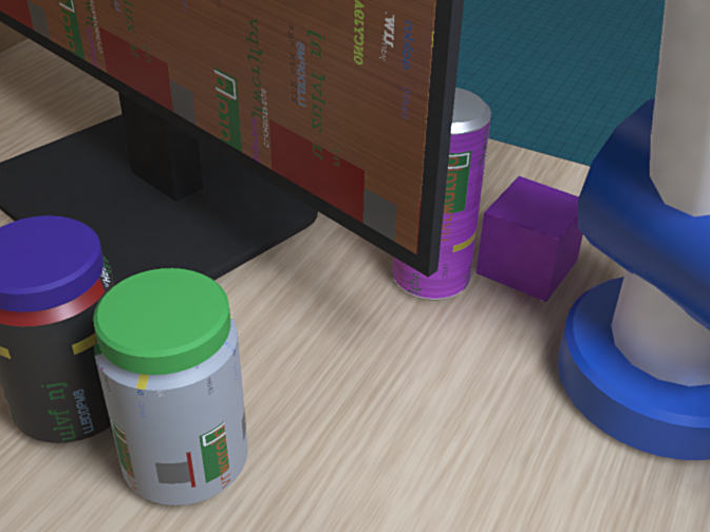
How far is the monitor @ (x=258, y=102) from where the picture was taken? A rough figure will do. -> The depth is 50 cm.
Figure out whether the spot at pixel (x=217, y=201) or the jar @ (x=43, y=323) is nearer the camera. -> The jar @ (x=43, y=323).
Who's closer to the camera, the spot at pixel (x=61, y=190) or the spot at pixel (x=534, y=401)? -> The spot at pixel (x=534, y=401) is nearer the lens.
